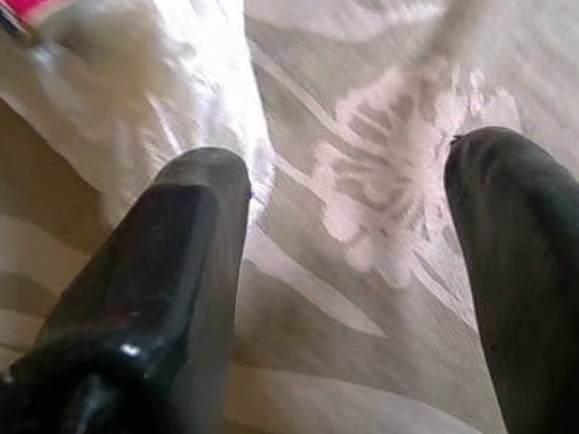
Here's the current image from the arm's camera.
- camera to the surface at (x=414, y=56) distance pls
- Approximately 0.129 meters.
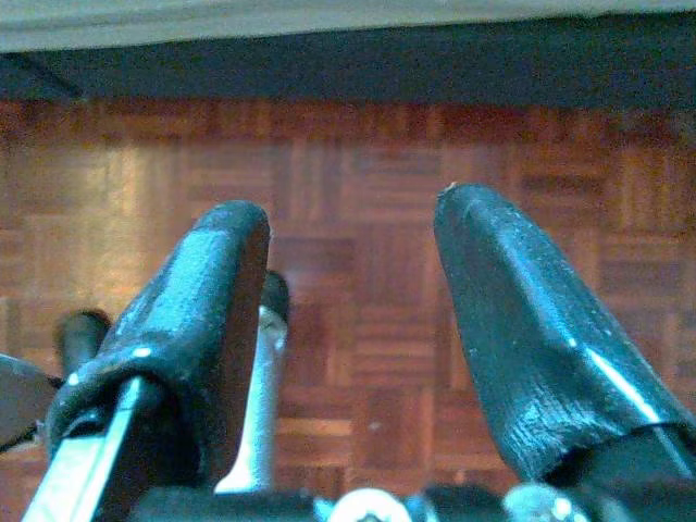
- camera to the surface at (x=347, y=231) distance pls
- Approximately 0.661 meters.
